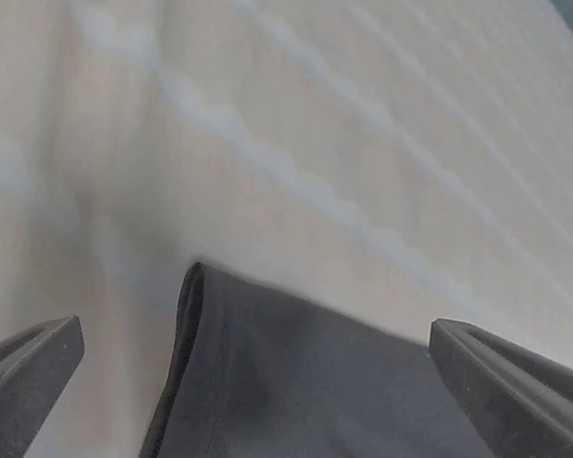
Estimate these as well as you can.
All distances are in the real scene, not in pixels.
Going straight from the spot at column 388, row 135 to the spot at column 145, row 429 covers two hundred ten millimetres.
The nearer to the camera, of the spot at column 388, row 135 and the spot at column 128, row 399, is the spot at column 128, row 399.
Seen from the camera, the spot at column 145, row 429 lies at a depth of one hundred thirty millimetres.
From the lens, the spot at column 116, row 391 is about one hundred twenty-six millimetres away.
